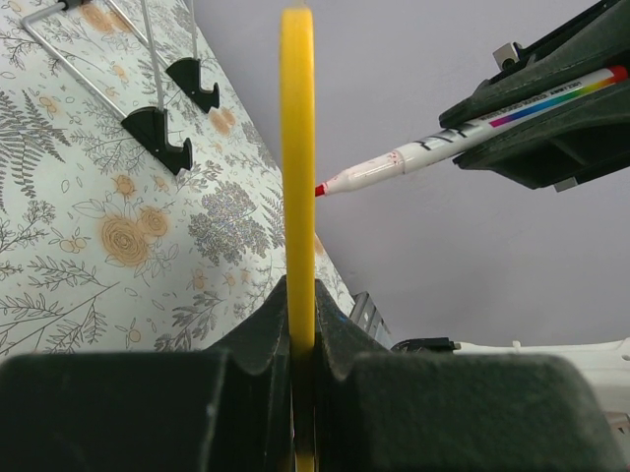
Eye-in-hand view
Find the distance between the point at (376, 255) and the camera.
69.2 cm.
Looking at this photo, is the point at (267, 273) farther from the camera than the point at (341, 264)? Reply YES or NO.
NO
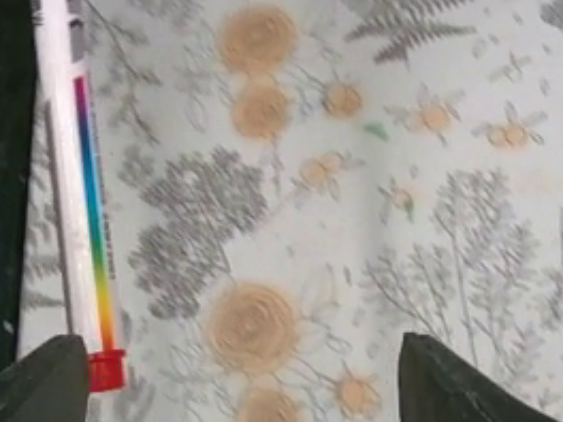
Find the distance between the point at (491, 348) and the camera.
34.7 cm.
